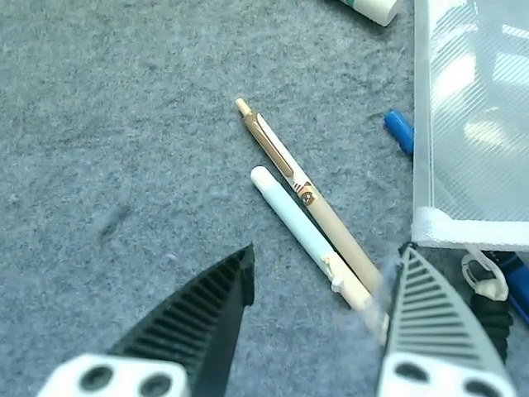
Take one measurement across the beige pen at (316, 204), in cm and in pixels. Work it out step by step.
Real size ≈ 13.2 cm
Endpoints: (238, 99), (376, 286)
Size in pixels = √((376 - 238)² + (286 - 99)²) = 232 px
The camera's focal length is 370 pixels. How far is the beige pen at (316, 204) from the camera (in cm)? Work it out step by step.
Depth = focal length · real size / size in pixels = 370 · 13.2 / 232 = 21.1 cm
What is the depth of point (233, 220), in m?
0.22
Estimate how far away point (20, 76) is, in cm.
26.3
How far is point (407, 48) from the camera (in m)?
0.22
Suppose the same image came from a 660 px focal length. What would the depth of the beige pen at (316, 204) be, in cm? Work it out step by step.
Depth = focal length · real size / size in pixels = 660 · 13.2 / 232 = 37.6 cm
